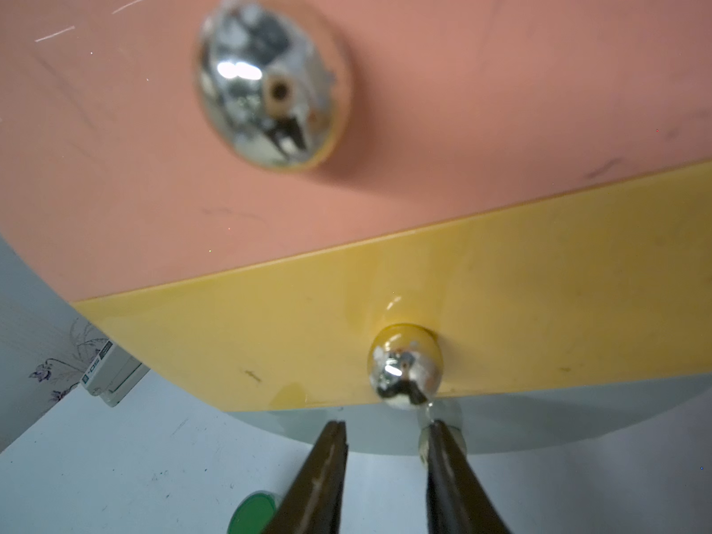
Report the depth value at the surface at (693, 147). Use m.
~0.042 metres
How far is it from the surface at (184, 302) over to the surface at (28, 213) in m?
~0.039 metres
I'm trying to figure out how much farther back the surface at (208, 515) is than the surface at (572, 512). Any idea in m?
~0.072 metres
